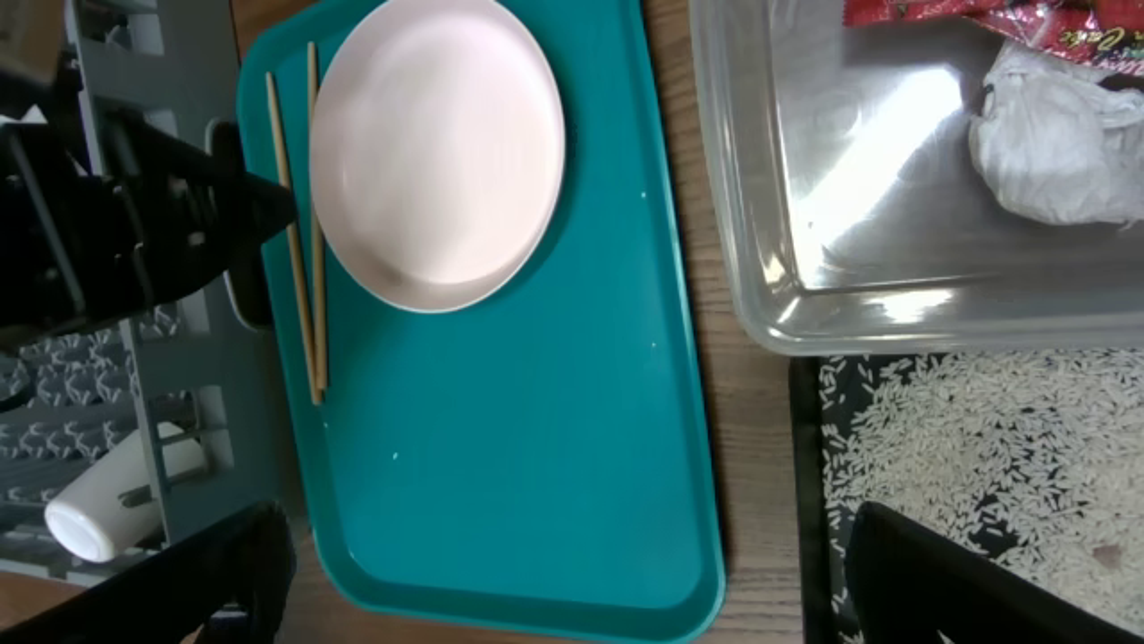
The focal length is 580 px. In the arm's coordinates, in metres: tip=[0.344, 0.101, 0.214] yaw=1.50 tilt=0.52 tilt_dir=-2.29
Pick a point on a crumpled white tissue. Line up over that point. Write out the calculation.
Crumpled white tissue: at (1055, 135)
Spot straight below the gripper: (746, 341)
Gap right in the picture ≈ 0.107 m
Gap up in the picture ≈ 0.088 m
Picture right, in the arm's axes = (cos(yaw), sin(yaw)) = (cos(1.50), sin(1.50)) = (0.071, 0.997)
Picture up, in the arm's axes = (-sin(yaw), cos(yaw)) = (-0.997, 0.071)
Move = gap right × picture right + gap up × picture up = 0.107 × (0.071, 0.997) + 0.088 × (-0.997, 0.071) = (-0.080, 0.113) m
New position = tip + move = (0.344, 0.101) + (-0.080, 0.113) = (0.264, 0.214) m
Length of the move = √((-0.080)² + 0.113²) = 0.138 m
Lined up to begin with (within 0.02 m)? 0.138 ≥ 0.02, so no
